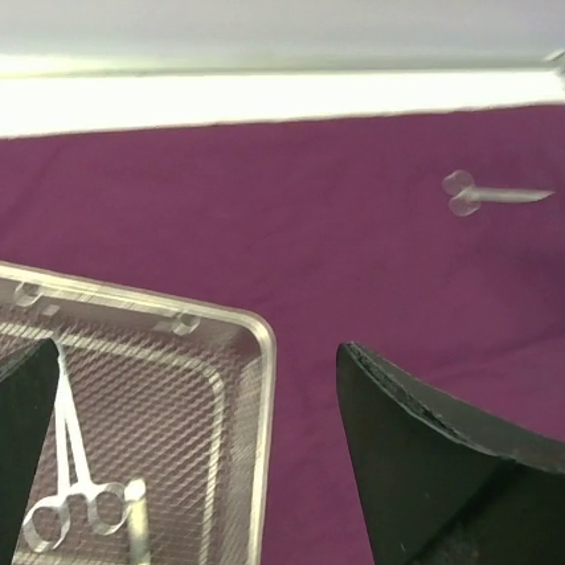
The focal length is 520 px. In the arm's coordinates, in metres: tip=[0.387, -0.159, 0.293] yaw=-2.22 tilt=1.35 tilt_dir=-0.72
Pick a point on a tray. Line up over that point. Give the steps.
Tray: at (171, 375)
Spot straight below the gripper: (115, 467)
Gap right in the image ≈ 0.037 m
Gap up in the image ≈ 0.072 m
Image right, in the arm's axes = (cos(yaw), sin(yaw)) = (cos(-2.22), sin(-2.22)) = (-0.605, -0.797)
Image up, in the arm's axes = (-sin(yaw), cos(yaw)) = (0.797, -0.605)
Move = gap right × image right + gap up × image up = 0.037 × (-0.605, -0.797) + 0.072 × (0.797, -0.605) = (0.035, -0.073) m
Target = tip + move = (0.387, -0.159) + (0.035, -0.073) = (0.422, -0.232) m
Length of the move = √(0.035² + (-0.073)²) = 0.081 m
Already lined up (within 0.02 m)? 0.081 ≥ 0.02, so no
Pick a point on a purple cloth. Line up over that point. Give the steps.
Purple cloth: at (318, 226)
Spot straight below the gripper: (115, 467)
Gap right in the image ≈ 0.175 m
Gap up in the image ≈ 0.233 m
Image right, in the arm's axes = (cos(yaw), sin(yaw)) = (cos(-2.22), sin(-2.22)) = (-0.605, -0.797)
Image up, in the arm's axes = (-sin(yaw), cos(yaw)) = (0.797, -0.605)
Move = gap right × image right + gap up × image up = 0.175 × (-0.605, -0.797) + 0.233 × (0.797, -0.605) = (0.080, -0.280) m
Target = tip + move = (0.387, -0.159) + (0.080, -0.280) = (0.467, -0.439) m
Length of the move = √(0.080² + (-0.280)²) = 0.291 m
Already lined up (within 0.02 m)? 0.291 ≥ 0.02, so no
